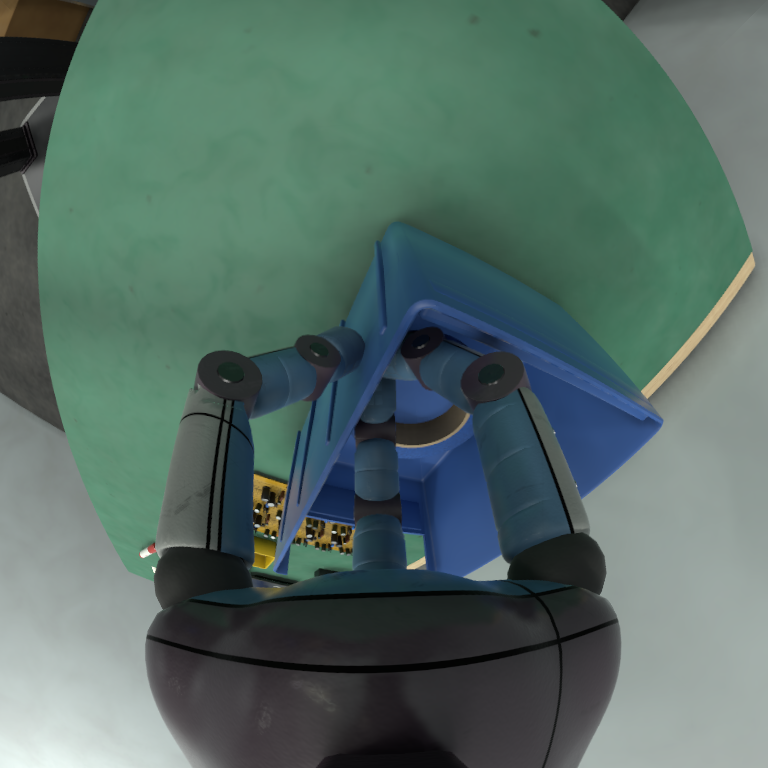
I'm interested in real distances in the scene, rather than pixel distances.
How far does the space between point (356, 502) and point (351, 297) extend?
0.140 meters

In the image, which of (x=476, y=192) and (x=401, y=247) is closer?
(x=401, y=247)

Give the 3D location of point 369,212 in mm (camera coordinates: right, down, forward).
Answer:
(-9, -102, 179)

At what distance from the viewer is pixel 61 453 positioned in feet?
4.461

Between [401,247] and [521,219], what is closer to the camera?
[401,247]

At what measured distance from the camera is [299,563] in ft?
1.713

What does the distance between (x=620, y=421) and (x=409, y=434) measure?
16.9cm

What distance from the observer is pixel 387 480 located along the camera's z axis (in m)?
0.122

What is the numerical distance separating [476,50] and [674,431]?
0.380 meters

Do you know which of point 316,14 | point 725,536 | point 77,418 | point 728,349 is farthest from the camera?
point 77,418

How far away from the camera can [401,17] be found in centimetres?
10.0

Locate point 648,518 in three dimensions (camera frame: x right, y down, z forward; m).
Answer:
(0.277, 0.141, 0.249)

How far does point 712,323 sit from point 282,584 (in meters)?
0.815

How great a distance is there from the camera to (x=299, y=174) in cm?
16.1

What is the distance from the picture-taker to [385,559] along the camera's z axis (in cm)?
10.0

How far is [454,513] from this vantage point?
0.277 m

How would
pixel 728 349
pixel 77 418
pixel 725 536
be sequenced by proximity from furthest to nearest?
pixel 77 418 > pixel 728 349 > pixel 725 536

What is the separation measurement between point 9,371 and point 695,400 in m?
2.817

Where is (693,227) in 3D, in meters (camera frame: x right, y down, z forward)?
(0.260, -0.132, 0.169)

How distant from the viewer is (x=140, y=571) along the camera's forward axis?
68.4 centimetres

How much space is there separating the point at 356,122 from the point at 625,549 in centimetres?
43.7

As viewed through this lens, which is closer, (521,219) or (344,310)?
(521,219)

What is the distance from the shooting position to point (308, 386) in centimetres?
9.8
